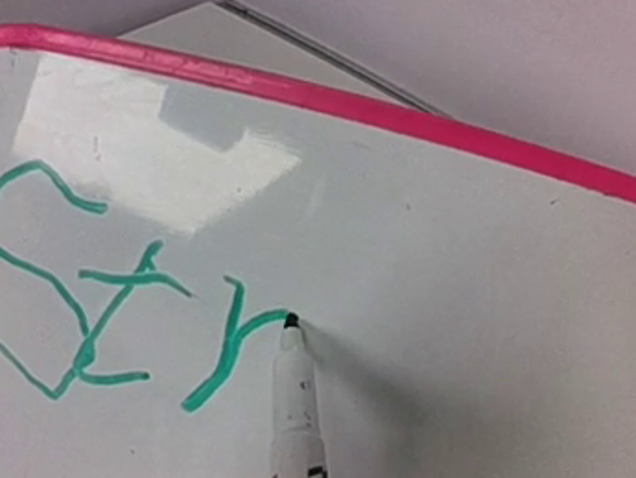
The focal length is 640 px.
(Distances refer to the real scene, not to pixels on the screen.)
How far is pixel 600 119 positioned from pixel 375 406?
48.9 centimetres

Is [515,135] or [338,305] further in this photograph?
[515,135]

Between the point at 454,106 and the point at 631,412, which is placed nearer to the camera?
the point at 631,412

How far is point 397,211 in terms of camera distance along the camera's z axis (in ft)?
0.422

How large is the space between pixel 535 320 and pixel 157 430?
89mm

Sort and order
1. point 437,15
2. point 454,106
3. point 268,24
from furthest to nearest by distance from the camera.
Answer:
1. point 268,24
2. point 454,106
3. point 437,15

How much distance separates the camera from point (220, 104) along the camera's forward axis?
127 mm

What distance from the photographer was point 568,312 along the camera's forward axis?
0.130m

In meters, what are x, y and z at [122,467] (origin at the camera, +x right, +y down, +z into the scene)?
(-0.048, 0.056, 0.144)

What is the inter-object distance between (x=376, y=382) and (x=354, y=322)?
0.015m

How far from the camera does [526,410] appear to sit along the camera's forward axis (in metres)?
0.134

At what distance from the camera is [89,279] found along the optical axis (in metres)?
0.136

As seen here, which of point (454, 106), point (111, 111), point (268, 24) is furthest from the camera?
point (268, 24)

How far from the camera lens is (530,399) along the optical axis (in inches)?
5.26

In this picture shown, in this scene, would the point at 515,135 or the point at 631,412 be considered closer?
the point at 631,412

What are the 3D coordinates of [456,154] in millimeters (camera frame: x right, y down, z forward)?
(28, -17, 126)

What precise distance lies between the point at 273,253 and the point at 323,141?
25 mm

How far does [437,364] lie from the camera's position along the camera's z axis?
0.134m

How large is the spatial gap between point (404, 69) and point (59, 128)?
22.58 inches

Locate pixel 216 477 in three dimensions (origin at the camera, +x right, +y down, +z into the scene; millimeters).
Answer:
(-24, 56, 142)

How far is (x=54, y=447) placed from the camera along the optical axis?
145 mm

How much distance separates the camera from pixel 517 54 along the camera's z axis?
22.02 inches
